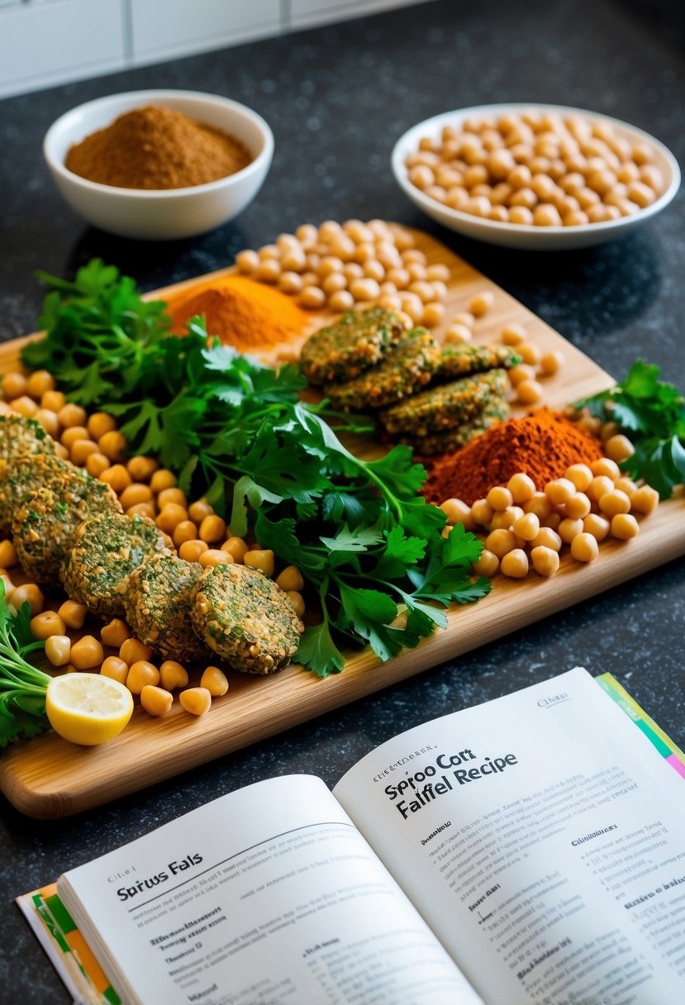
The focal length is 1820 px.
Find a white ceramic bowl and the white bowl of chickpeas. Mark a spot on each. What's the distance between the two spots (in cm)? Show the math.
White ceramic bowl: pixel (525, 231), depth ~ 104.1 cm
White bowl of chickpeas: pixel (535, 173), depth ~ 108.0 cm
Gap in the image plane ~ 4.1 cm
Depth gap = 108.0 - 104.1 = 3.9 cm
Distance = sqrt(gap in the image plane**2 + depth gap**2) = sqrt(4.1**2 + 3.9**2) = 5.7 cm
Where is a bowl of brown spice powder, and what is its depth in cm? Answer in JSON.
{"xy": [159, 161], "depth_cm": 103.5}
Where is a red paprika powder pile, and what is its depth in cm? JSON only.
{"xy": [509, 456], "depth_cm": 89.4}
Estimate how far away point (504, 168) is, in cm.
108.0
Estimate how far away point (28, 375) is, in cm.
97.2
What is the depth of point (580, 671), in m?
0.834
